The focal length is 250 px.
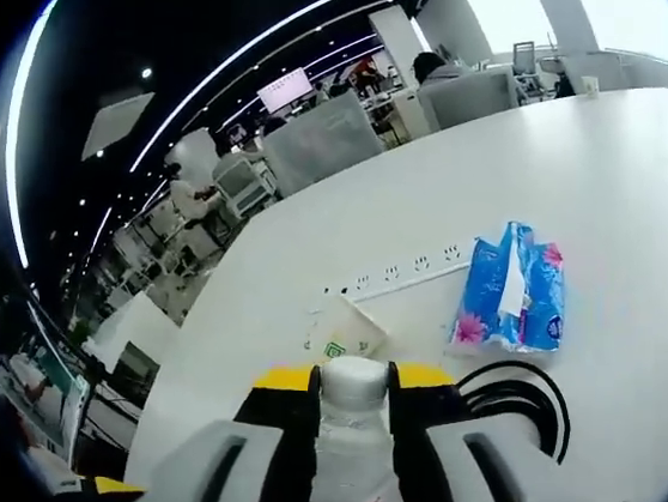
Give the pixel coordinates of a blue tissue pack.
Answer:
(512, 289)

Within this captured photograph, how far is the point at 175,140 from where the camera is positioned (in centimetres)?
451.7

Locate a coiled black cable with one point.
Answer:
(524,400)

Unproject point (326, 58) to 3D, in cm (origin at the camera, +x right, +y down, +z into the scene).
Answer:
(-26.0, -455.8, 473.5)

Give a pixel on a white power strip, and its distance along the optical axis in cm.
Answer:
(399, 273), 33.3 cm

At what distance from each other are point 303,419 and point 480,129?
2.582ft

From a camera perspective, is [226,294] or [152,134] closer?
[226,294]

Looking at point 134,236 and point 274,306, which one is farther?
point 134,236

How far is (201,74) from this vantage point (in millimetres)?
3153

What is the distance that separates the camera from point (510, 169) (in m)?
0.373

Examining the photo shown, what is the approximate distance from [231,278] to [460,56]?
18.738 ft

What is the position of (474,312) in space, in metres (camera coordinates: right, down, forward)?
(0.128, 0.056, 0.202)

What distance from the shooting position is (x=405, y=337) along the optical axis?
0.828 feet

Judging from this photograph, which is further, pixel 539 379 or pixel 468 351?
pixel 468 351

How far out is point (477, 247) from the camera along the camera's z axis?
10.05 inches

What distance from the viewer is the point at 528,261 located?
19.1cm

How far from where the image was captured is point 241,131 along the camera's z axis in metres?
3.541

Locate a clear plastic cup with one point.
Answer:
(345, 330)

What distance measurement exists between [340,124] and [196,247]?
159.17 inches

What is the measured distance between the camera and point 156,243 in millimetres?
4357

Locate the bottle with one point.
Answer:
(353, 427)

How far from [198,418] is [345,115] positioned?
105.5 centimetres
